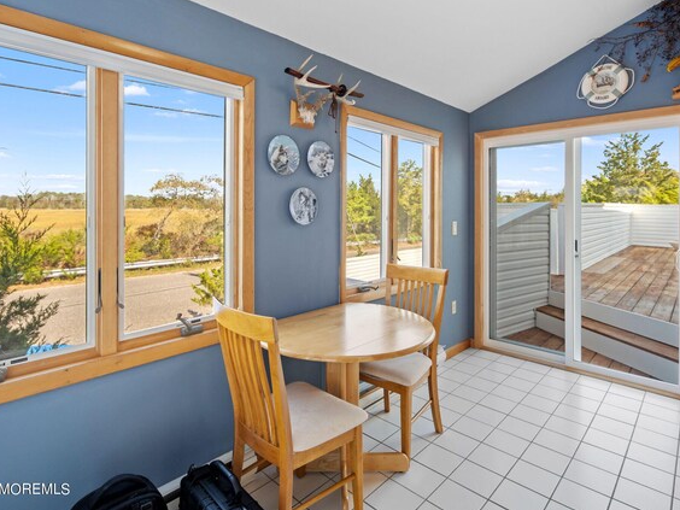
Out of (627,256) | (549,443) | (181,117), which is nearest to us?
(181,117)

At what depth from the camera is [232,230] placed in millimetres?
2112

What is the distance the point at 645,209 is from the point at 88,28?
378 centimetres

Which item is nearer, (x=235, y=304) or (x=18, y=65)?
(x=18, y=65)

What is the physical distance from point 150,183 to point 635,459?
297cm

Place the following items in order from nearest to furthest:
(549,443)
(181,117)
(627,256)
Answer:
(181,117) < (549,443) < (627,256)

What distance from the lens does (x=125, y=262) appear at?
1761 millimetres

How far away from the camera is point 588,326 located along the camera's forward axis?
3.37m

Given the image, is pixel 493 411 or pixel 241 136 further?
pixel 493 411

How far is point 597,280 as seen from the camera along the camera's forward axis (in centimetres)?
333

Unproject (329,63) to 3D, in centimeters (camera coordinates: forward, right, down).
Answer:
(254, -7, -126)

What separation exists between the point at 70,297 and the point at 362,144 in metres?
2.09

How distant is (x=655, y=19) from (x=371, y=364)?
3.18 metres

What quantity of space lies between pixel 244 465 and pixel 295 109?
2.02 meters

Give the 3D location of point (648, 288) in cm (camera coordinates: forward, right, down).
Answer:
(311, 245, 27)

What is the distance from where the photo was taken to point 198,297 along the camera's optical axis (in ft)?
6.74

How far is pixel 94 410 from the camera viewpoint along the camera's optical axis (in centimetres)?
160

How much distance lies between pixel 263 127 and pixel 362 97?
752mm

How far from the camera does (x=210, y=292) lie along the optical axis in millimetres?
2095

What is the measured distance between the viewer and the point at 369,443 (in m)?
2.30

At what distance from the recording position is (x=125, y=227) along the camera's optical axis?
1.76m

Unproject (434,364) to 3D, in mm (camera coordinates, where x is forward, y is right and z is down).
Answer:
(2398, 586, 680)

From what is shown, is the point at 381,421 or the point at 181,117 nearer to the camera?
the point at 181,117
